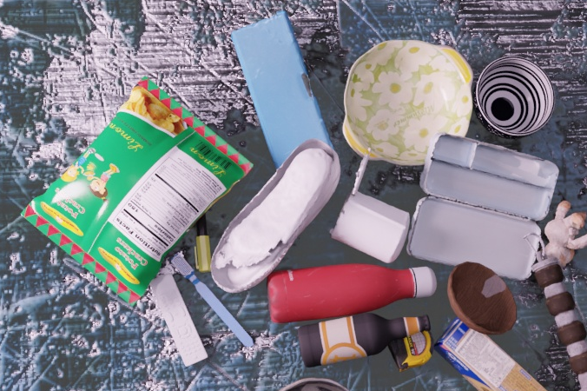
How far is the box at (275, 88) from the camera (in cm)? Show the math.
Edge pixels: (256, 22), (298, 146)
True span across the view ≈ 19.1 cm
Apparent span = √((298 − 256)² + (146 − 22)²) = 131 px
Focal length ≈ 800 px
Distance = focal length × true span ÷ apparent span = 800 × 19.1 ÷ 131 = 116.6 cm
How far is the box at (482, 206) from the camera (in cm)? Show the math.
Edge pixels: (420, 178), (549, 209)
True span across the view ≈ 19.3 cm
Apparent span = √((549 − 420)² + (209 − 178)²) = 133 px
Distance = focal length × true span ÷ apparent span = 800 × 19.3 ÷ 133 = 116.1 cm
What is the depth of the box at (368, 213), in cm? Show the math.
Edge pixels: (368, 158), (334, 239)
True span across the view ≈ 12.3 cm
Apparent span = √((368 − 334)² + (239 − 158)²) = 88 px
Distance = focal length × true span ÷ apparent span = 800 × 12.3 ÷ 88 = 111.8 cm
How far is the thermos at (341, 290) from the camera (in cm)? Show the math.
Edge pixels: (268, 298), (436, 279)
True span across the view ≈ 23.8 cm
Apparent span = √((436 − 268)² + (298 − 279)²) = 169 px
Distance = focal length × true span ÷ apparent span = 800 × 23.8 ÷ 169 = 112.7 cm
